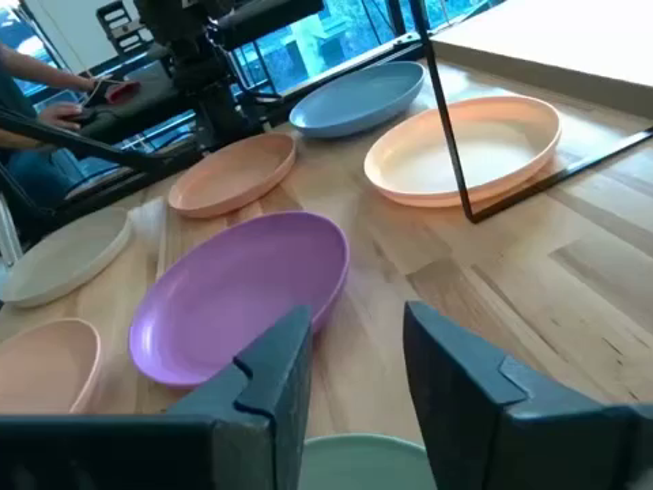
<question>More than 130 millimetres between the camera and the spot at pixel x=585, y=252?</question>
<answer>yes</answer>
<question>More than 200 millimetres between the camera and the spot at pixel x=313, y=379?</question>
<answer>yes</answer>
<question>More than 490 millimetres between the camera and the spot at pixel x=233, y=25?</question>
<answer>yes</answer>
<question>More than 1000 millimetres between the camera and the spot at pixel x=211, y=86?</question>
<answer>no</answer>
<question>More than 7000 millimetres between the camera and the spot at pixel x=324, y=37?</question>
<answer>no</answer>
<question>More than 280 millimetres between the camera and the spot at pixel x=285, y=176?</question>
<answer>yes</answer>
